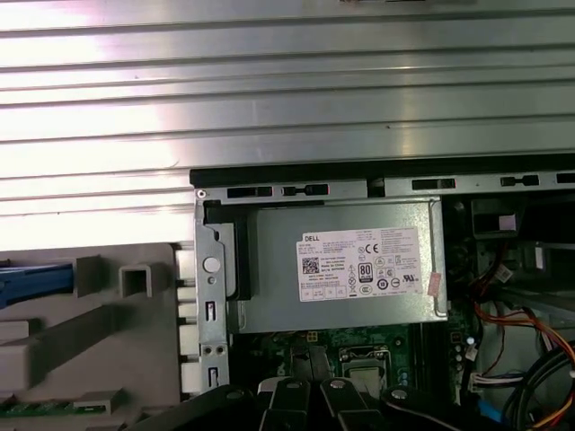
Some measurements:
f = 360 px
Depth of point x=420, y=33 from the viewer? approximately 15.4 inches
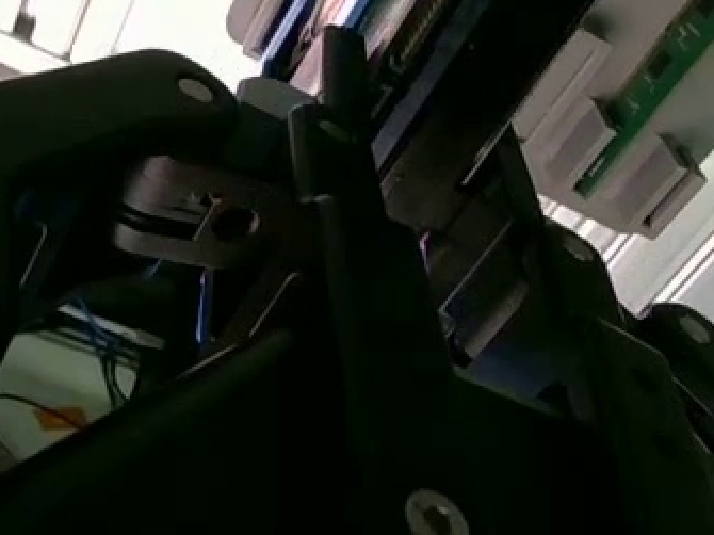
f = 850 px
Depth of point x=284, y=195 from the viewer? approximately 4.4 inches
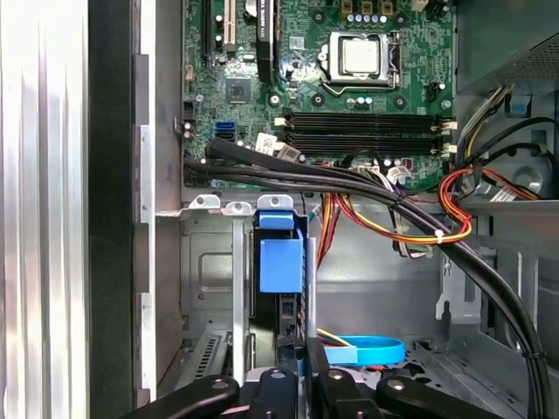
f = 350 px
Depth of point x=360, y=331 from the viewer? approximately 13.0 inches
